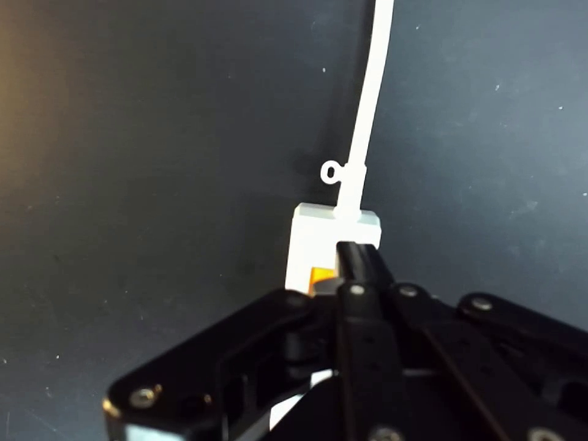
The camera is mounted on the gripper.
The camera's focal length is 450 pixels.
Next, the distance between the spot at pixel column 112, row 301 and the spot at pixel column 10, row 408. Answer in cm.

13.8 cm

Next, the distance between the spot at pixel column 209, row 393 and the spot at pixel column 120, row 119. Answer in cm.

24.1 cm

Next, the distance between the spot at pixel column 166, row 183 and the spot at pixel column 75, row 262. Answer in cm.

9.3 cm

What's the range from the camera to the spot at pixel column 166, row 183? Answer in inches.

11.5 in

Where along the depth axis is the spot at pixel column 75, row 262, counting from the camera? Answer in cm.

31.4 cm

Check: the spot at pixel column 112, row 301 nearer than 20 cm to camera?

No

